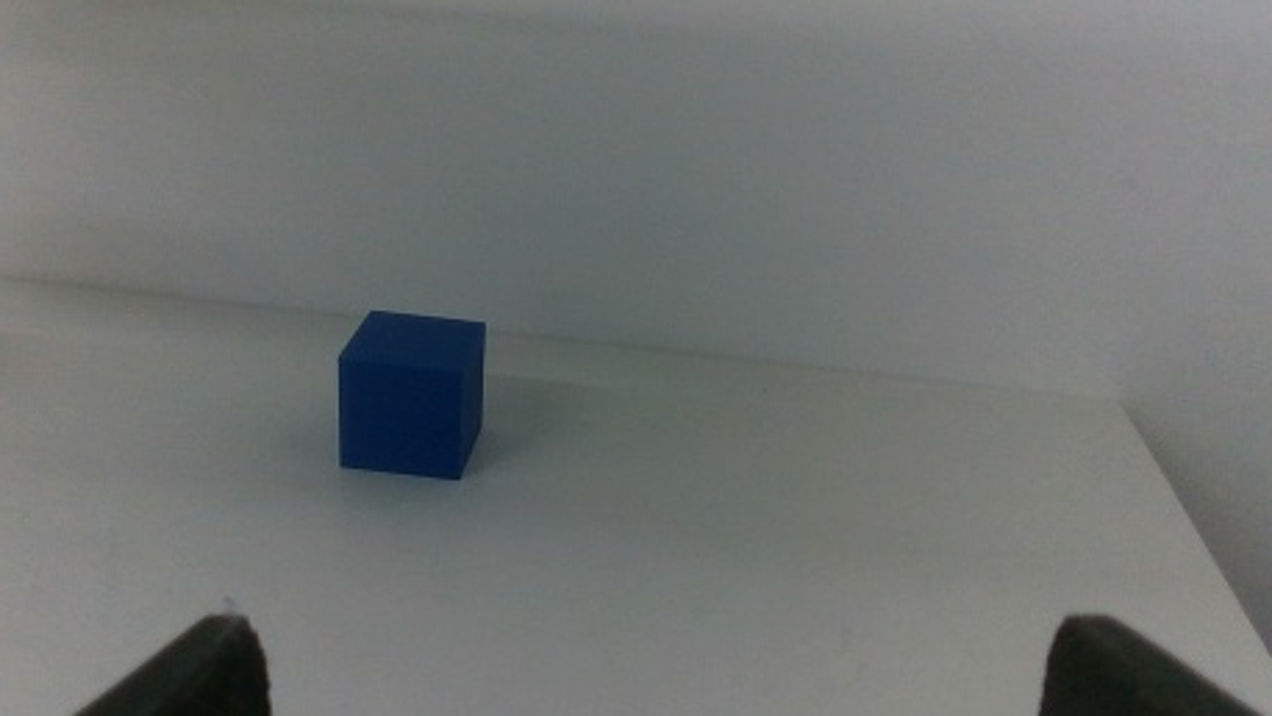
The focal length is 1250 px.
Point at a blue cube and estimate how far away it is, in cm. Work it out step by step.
Position in the image: (412, 353)
Edges: (401, 473), (418, 319)
Apparent size = √((418 - 401)² + (473 - 319)²) = 155 px
Physical size ≈ 6.7 cm
Distance = focal length · physical size / apparent size = 1250 · 6.7 / 155 = 54.0 cm
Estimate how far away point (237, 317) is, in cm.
65.9
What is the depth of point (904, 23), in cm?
58.1
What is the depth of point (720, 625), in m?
0.439
